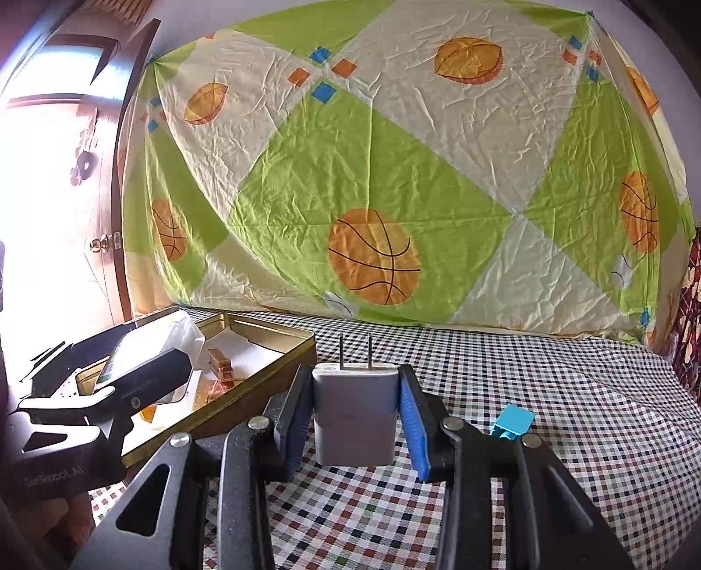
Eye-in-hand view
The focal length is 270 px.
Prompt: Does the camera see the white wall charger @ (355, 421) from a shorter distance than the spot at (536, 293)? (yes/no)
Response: yes

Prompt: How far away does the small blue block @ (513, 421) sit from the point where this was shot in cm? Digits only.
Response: 18.7

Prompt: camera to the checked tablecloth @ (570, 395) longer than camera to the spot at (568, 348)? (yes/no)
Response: no

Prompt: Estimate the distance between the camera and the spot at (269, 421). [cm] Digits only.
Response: 7.6

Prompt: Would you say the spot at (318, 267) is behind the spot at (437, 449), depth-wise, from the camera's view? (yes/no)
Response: yes

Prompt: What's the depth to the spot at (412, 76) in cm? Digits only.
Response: 33.1

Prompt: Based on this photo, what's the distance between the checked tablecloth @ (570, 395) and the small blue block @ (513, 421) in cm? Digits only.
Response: 14.4

